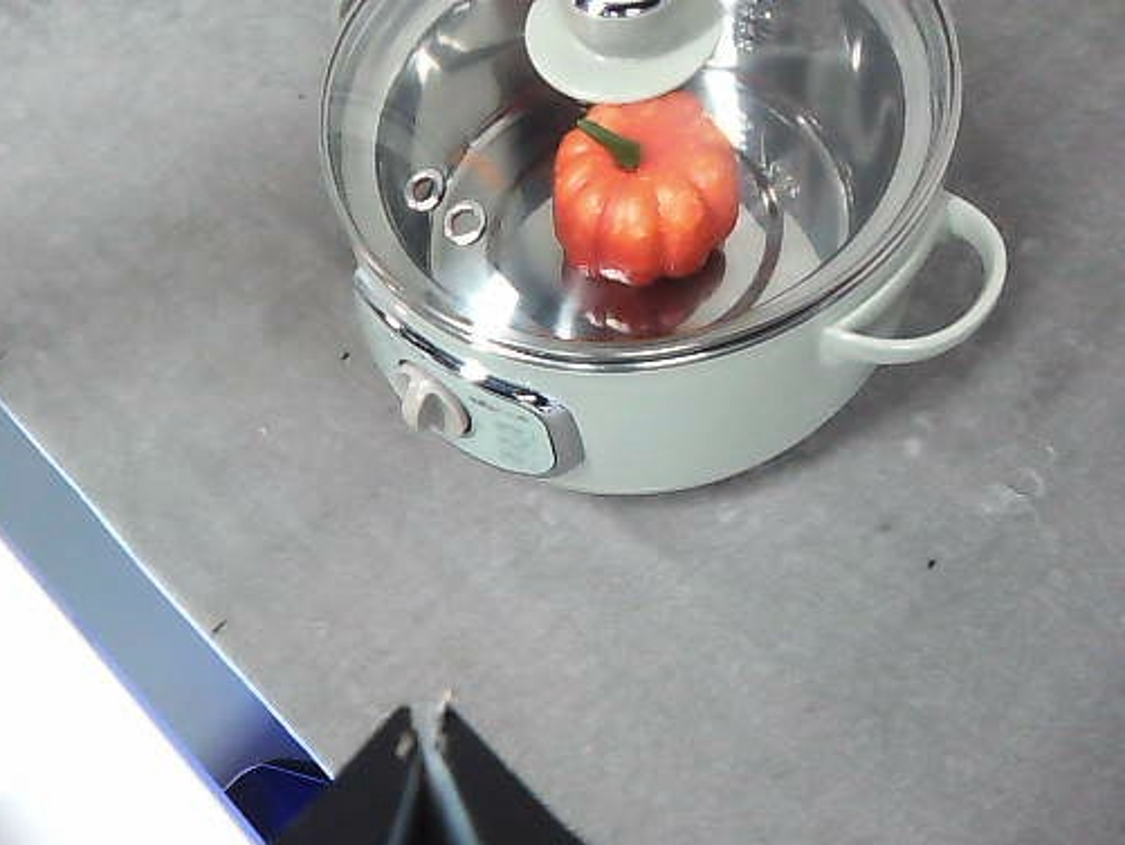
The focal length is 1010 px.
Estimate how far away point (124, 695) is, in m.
0.492
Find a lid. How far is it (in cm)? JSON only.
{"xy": [834, 95], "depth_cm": 43.5}
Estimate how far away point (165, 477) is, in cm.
53.3
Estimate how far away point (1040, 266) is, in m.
0.480
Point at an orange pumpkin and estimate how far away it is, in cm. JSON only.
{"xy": [647, 189], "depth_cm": 41.2}
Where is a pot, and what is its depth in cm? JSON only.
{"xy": [578, 383], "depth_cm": 36.8}
